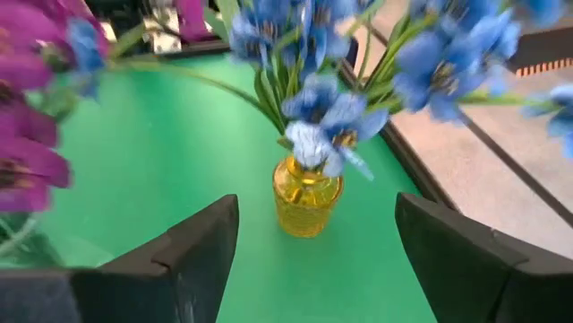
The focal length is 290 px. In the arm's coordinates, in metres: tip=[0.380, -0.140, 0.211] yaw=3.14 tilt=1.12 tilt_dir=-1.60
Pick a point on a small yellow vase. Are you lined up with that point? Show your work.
Small yellow vase: pixel (305, 195)
Where the gripper would land if lowered vertically: below the image
Error right in the image ≈ 0.016 m
Error up in the image ≈ 0.106 m
Image right, in the arm's axes = (cos(yaw), sin(yaw)) = (cos(3.14), sin(3.14)) = (-1.000, 0.002)
Image up, in the arm's axes = (-sin(yaw), cos(yaw)) = (-0.002, -1.000)
Move = error right × image right + error up × image up = 0.016 × (-1.000, 0.002) + 0.106 × (-0.002, -1.000) = (-0.016, -0.106) m
Goal = tip + move = (0.380, -0.140) + (-0.016, -0.106) = (0.364, -0.246) m
Distance to move = √((-0.016)² + (-0.106)²) = 0.107 m
Lined up (within 0.02 m)? 0.107 ≥ 0.02, so no
